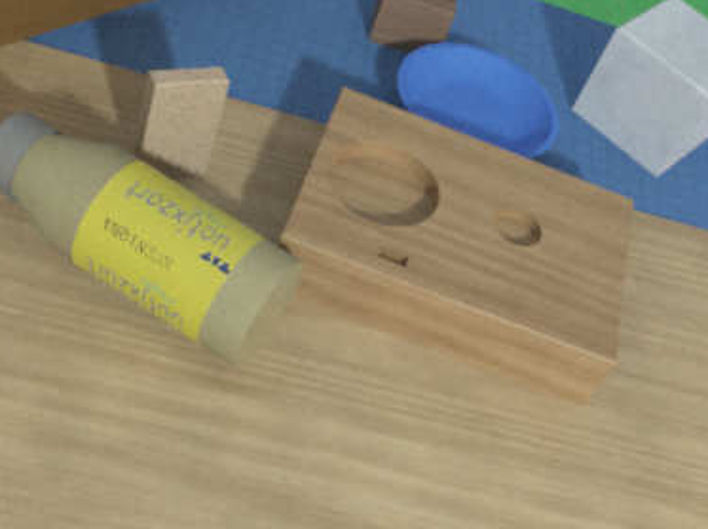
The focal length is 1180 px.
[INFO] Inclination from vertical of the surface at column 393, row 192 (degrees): 90
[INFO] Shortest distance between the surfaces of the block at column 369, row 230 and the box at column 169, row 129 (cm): 3.8
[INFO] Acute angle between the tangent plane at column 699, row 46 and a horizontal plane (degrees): 0
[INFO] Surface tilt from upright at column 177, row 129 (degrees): 0
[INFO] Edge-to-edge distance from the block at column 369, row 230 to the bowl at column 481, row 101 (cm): 0.6
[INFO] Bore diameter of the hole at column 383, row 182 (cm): 4.6
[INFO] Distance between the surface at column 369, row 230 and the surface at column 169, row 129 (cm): 8.4
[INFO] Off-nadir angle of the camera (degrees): 44
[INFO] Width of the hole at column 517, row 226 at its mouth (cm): 2.0
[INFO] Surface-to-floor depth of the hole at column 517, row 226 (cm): 0.6
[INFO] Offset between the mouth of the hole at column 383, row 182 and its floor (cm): 0.9
